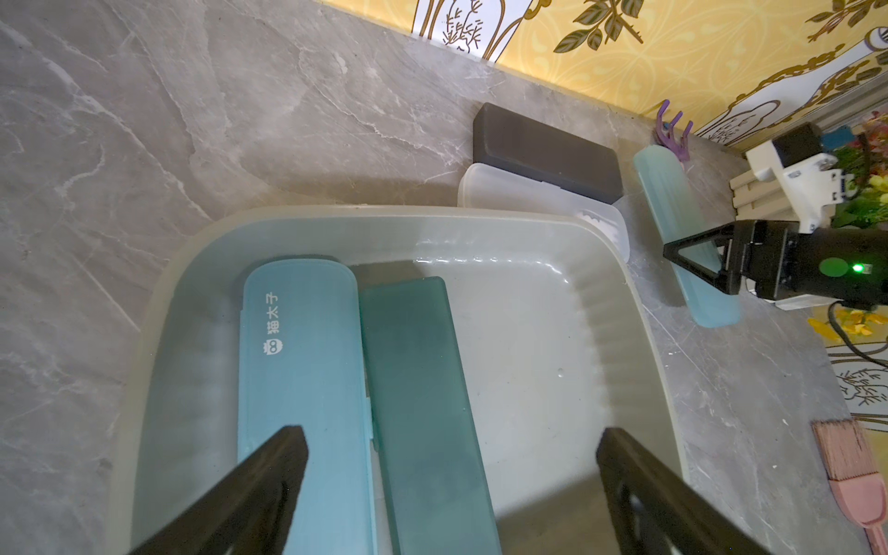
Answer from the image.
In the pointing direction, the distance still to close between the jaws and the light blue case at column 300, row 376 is 87 millimeters.
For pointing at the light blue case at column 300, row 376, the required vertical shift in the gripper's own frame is down.
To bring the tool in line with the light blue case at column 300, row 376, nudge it left.
